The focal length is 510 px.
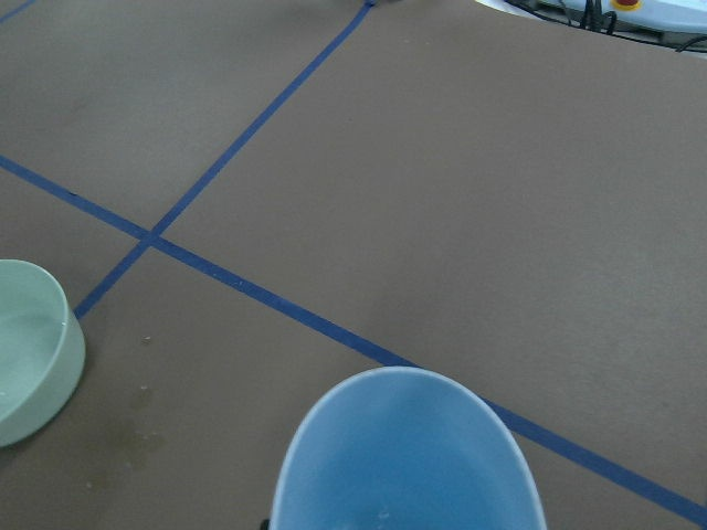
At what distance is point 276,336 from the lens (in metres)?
0.33

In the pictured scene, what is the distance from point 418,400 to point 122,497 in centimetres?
21.0

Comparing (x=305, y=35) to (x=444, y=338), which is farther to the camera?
(x=305, y=35)

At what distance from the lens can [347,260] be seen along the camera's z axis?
354mm

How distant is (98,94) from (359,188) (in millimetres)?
267

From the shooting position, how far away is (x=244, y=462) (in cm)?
28.7

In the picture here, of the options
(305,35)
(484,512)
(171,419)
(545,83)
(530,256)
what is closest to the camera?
(484,512)

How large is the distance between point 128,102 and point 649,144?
1.436 feet

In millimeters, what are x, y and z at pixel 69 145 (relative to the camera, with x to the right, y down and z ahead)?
(-241, -100, 430)

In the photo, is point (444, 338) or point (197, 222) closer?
point (444, 338)

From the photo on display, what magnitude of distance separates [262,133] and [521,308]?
0.818ft

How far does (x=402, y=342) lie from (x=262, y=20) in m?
0.37

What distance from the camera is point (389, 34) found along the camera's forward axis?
486 mm

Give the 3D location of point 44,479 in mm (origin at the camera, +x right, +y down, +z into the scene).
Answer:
(-174, 122, 286)

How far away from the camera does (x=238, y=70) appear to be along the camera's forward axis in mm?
471

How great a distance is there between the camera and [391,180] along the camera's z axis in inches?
15.34

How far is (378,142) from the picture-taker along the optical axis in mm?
411

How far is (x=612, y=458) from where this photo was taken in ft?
0.91

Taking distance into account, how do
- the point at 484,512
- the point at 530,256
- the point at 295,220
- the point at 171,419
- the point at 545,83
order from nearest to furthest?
the point at 484,512 → the point at 171,419 → the point at 530,256 → the point at 295,220 → the point at 545,83

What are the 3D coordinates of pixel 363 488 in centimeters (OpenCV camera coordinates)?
(0.4, 7.8, 17.6)

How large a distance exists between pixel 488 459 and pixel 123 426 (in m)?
0.23

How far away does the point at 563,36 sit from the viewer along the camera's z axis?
0.47m

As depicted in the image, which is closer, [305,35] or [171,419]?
[171,419]
